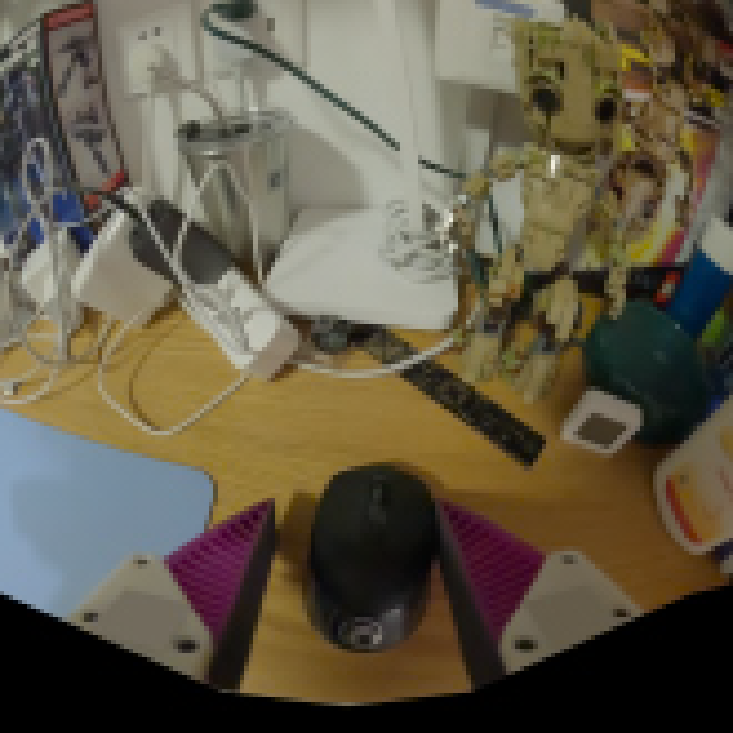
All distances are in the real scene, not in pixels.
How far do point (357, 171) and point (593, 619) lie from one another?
1.182 feet

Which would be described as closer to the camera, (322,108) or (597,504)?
(597,504)

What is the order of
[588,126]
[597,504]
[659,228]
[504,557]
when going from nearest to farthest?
1. [504,557]
2. [588,126]
3. [597,504]
4. [659,228]

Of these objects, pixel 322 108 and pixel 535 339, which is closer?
pixel 535 339

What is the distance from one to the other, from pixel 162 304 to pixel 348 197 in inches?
7.80

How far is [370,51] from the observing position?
23.3 cm

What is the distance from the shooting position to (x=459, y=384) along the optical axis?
256 millimetres

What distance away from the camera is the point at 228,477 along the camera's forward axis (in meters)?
0.21

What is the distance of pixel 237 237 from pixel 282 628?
0.891ft

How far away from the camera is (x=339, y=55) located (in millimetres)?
237

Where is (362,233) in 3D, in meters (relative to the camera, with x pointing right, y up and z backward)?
(-0.003, 0.117, -0.327)

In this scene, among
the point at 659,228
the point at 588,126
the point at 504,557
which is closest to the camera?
the point at 504,557

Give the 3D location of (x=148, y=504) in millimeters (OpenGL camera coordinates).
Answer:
(-128, -84, -195)

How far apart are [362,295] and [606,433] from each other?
0.19 metres

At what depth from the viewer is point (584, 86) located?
0.457ft

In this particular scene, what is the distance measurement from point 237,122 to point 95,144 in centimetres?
16.7

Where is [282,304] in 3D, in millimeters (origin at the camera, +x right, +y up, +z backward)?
(-60, 45, -273)

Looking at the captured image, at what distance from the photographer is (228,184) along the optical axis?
24.9 cm

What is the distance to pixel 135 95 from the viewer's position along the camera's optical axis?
253mm

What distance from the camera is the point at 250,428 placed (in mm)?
233

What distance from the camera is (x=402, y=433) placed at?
0.23 meters

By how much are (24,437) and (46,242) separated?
20.7 cm

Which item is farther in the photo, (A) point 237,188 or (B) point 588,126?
(A) point 237,188
